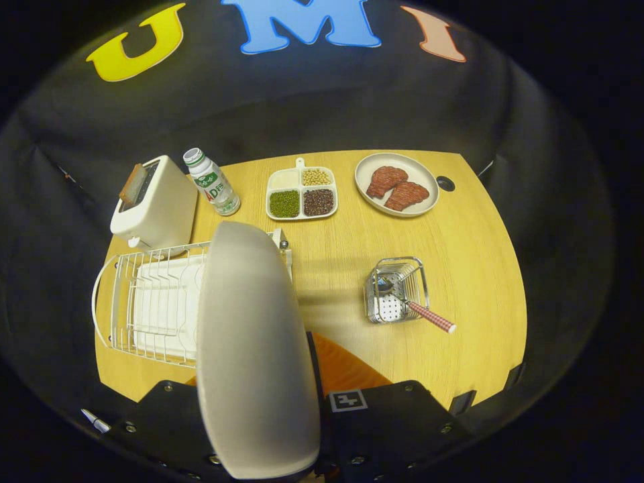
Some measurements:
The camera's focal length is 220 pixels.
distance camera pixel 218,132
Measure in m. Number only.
0.496

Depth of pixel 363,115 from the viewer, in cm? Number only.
52.8

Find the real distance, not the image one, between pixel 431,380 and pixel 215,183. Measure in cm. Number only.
60.1

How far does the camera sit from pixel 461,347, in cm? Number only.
31.5

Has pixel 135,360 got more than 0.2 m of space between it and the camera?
Yes.

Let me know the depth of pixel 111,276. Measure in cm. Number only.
40.5

